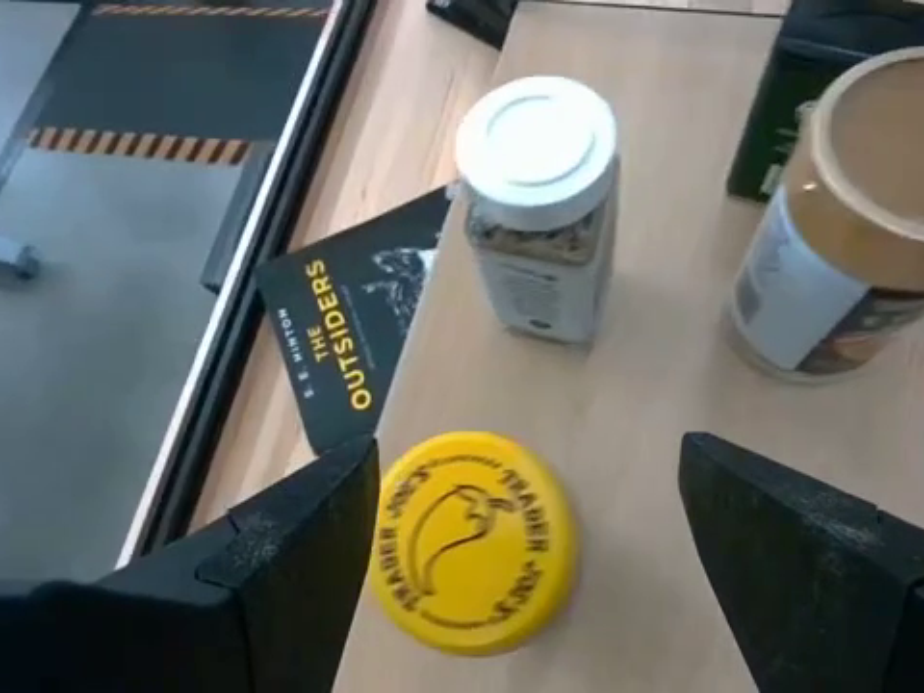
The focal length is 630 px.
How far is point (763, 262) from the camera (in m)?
0.20
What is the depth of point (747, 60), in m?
0.30
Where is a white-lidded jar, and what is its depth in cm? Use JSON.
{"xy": [538, 203], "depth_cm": 16.6}
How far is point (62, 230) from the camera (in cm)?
160.1
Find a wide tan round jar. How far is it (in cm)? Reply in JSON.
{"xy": [898, 193], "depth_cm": 14.8}
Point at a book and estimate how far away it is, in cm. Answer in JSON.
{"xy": [360, 330], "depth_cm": 42.2}
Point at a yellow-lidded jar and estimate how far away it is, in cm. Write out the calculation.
Position in the image: (476, 539)
Edges: (473, 432), (473, 655)
Apparent size = 655 - 432 = 223 px
Physical size ≈ 4.8 cm
Depth = focal length * physical size / apparent size = 630 * 4.8 / 223 = 13.6 cm
